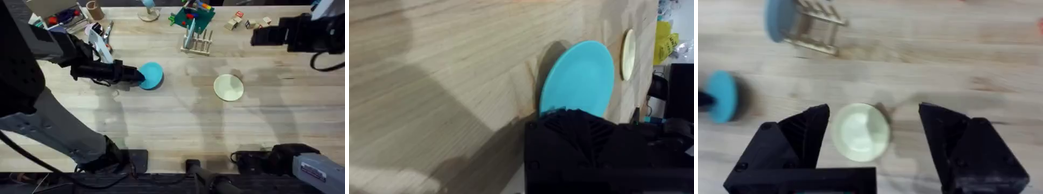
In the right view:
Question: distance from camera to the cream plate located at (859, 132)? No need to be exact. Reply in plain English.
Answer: Relative to the camera, the cream plate located at (859, 132) sits at a depth of 40 centimeters.

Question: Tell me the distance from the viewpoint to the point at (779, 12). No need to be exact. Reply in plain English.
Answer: Seen from the camera, the point at (779, 12) lies at a depth of 34 centimeters.

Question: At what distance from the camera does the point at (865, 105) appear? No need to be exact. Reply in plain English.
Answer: The camera is separated from the point at (865, 105) by 40 centimeters.

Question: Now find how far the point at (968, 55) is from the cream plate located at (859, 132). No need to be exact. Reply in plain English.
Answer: The real-world distance between the cream plate located at (859, 132) and the point at (968, 55) is approximately 26 centimeters.

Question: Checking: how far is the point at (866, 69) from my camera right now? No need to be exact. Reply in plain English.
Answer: The depth of the point at (866, 69) is 41 centimeters.

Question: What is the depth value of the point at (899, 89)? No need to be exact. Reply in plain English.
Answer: The z-distance from the camera to the point at (899, 89) is 40 centimeters.

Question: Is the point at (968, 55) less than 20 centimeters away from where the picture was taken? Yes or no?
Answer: no

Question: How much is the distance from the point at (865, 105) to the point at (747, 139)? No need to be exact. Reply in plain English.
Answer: Going straight from the point at (865, 105) to the point at (747, 139) covers 28 centimeters.

